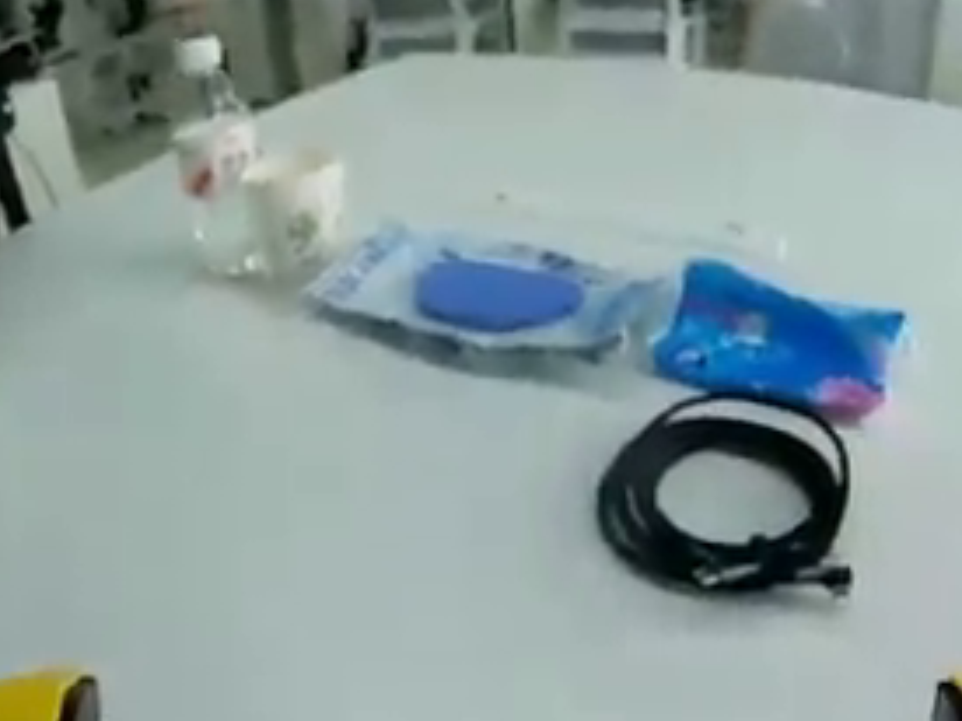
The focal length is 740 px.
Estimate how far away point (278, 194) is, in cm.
47.0
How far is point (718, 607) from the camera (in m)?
0.264
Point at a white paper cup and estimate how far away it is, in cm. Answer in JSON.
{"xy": [292, 187], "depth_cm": 46.9}
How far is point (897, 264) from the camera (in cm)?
48.5
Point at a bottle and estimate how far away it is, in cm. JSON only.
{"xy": [215, 141], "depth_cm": 48.2}
